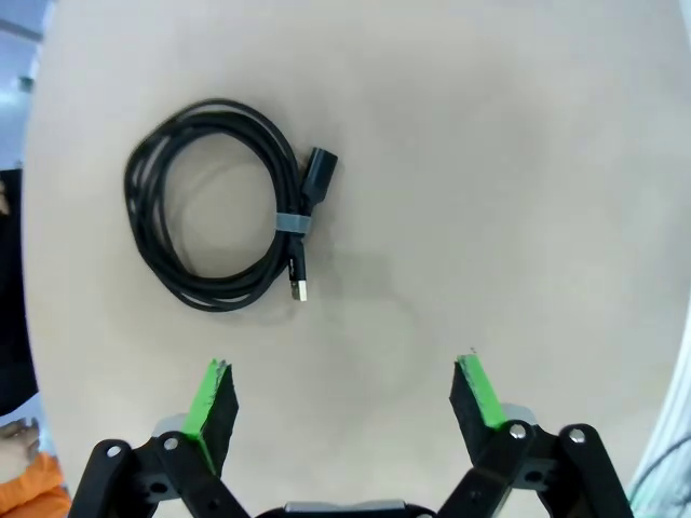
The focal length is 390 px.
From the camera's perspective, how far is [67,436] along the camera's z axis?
12.48 inches

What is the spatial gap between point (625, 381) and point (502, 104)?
226 mm

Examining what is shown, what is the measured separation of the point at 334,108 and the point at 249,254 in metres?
0.111

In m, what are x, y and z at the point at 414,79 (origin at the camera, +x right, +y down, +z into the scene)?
(0.044, -0.120, 0.229)

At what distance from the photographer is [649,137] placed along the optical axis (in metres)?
0.211

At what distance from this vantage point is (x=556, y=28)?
0.210m

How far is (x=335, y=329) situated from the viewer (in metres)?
0.259

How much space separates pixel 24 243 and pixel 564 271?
46.1 centimetres

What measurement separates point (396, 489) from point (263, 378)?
137 millimetres

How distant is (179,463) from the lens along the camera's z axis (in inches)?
3.25

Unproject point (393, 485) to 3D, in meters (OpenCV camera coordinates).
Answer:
(0.038, 0.172, 0.272)

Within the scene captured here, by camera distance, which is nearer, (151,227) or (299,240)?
(299,240)

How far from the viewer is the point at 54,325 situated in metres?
0.295

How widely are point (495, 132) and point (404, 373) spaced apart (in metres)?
0.171

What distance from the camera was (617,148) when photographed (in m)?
0.217

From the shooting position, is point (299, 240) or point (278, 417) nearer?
point (299, 240)

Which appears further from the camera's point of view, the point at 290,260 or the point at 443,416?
the point at 443,416

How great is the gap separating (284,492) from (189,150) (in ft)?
0.915

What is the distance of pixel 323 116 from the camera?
0.787 ft

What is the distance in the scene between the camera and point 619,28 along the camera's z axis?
0.659ft

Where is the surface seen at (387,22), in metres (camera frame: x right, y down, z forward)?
(0.028, -0.163, 0.225)
